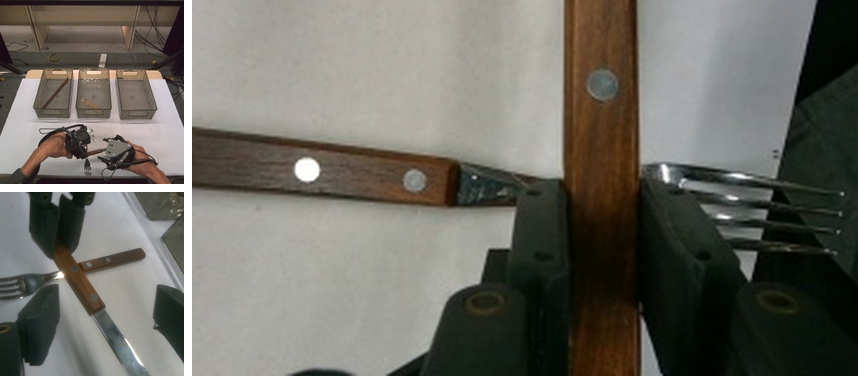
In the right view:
[request] Tell me by how much pixel (774, 34) is farther from the camera than the knife seen at (600, 140). I need it in millimeters. No need to be exact.
[reply] 67
[request] Please report the distance between the lens and the fork seen at (743, 212). I need it in millimeters. No need to be exact.
[reply] 152
[request] How far are pixel (280, 170) and the knife seen at (600, 140) from each other, in millimeters? No need to be exact.
[reply] 88
